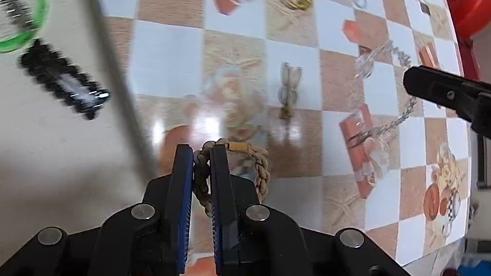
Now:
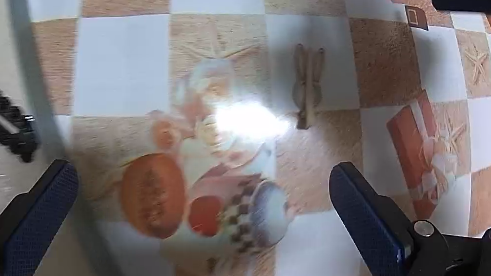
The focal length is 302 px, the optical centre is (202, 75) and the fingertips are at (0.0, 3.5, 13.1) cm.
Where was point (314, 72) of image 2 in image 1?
[293, 82]
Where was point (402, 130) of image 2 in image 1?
[350, 129]
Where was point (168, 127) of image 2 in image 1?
[197, 107]
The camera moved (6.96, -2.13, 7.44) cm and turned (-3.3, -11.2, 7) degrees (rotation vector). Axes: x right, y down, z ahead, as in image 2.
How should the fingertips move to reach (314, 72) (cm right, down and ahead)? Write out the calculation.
Same point in image 1: (293, 82)
Lens distortion: small
With the camera's turn undone = (293, 82) rotated by (3.3, 11.2, -7) degrees = (362, 49)
Disparity in x = 362 - 314 = 48 px
Pixels from centre = 362 - 202 = 160 px
Depth = (focal length × move right - pixels from centre × move ahead) / disparity = (302 × 6.96 - 160 × 7.44) / 48 = (2101.92 - 1190.4) / 48 = 911.52 / 48 = 19.0 cm
Right of the camera ≈ 7.4 cm
Down from the camera ≈ -0.2 cm
Offset = (right, down, depth) - fingertips = (7.4, -0.2, 19.0) - (0.0, 3.5, 13.1) = (7.4, -3.7, 5.9) cm
Between the fingers? no
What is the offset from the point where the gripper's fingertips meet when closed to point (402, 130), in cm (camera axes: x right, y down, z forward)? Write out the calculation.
Same point in image 1: (350, 129)
Lens distortion: too large to triangulate
Estimated depth ≈ 18.5 cm
Right of the camera ≈ 14.8 cm
Down from the camera ≈ 4.1 cm
Offset = (right, down, depth) - fingertips = (14.8, 4.1, 18.5) - (0.0, 3.5, 13.1) = (14.8, 0.6, 5.4) cm
Between the fingers? no
